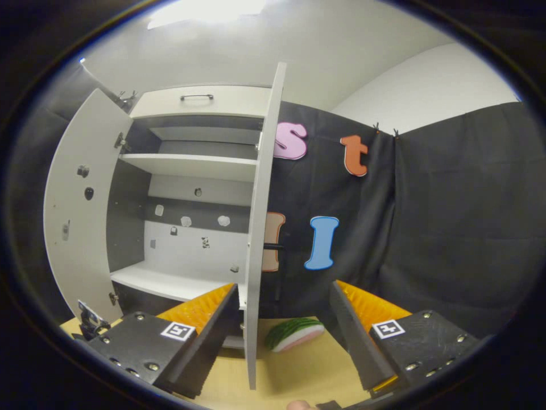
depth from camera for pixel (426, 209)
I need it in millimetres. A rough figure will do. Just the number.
689

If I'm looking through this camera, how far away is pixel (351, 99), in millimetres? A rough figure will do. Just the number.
1635

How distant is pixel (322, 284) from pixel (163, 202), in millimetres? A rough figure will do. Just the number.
891

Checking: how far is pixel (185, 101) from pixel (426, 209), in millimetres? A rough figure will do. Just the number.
1160

